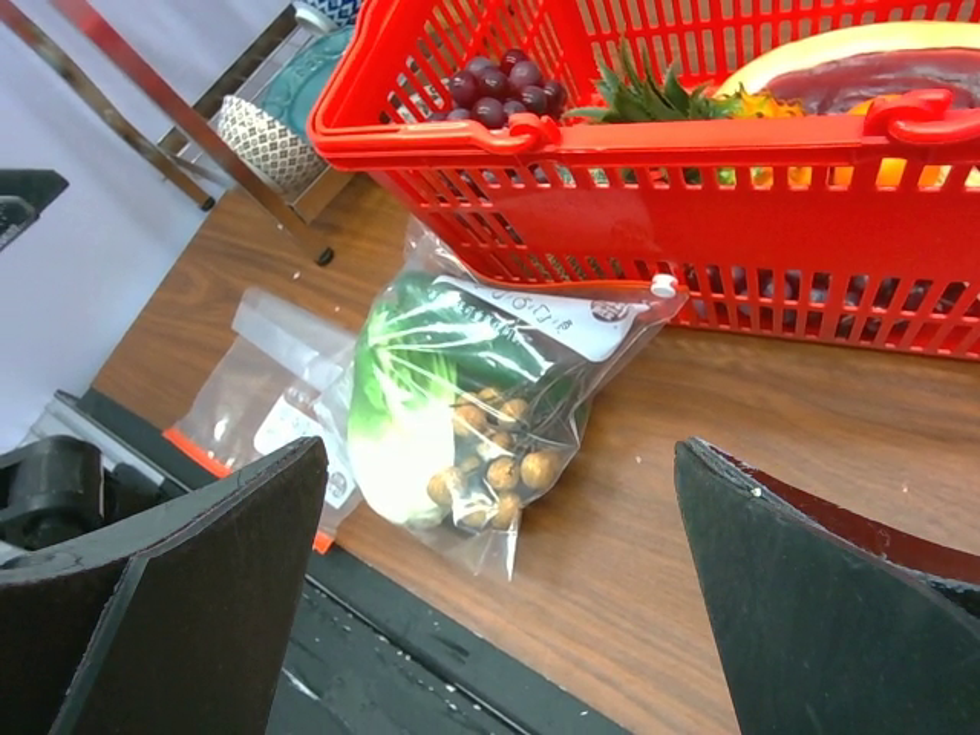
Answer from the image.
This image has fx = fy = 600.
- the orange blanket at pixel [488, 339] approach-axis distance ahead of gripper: Not found.
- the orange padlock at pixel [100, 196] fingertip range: Can't see any orange padlock.
